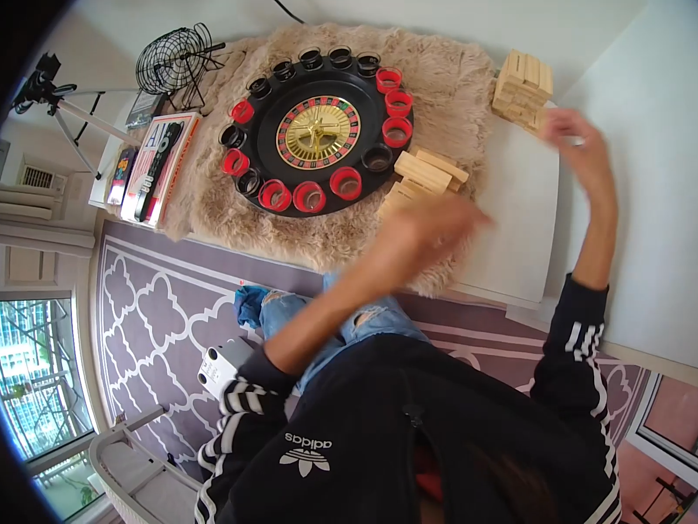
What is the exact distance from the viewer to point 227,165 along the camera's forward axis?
14.09 inches

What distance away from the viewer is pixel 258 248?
1.256 feet

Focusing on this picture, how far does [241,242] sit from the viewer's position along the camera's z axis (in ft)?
1.243

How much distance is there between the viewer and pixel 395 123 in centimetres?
31.6

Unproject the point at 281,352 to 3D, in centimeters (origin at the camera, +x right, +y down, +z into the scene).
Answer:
(-7.4, 9.5, 26.9)

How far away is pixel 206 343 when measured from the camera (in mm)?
854

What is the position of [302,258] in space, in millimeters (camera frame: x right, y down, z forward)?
(-65, -5, 370)

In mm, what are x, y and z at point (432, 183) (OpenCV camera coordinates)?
(98, -95, 301)

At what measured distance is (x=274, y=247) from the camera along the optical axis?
371mm

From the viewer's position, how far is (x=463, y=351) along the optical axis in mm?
711

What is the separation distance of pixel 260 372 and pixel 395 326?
33.2 cm

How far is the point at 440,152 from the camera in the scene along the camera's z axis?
351 millimetres

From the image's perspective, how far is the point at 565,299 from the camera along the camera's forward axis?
0.257 metres
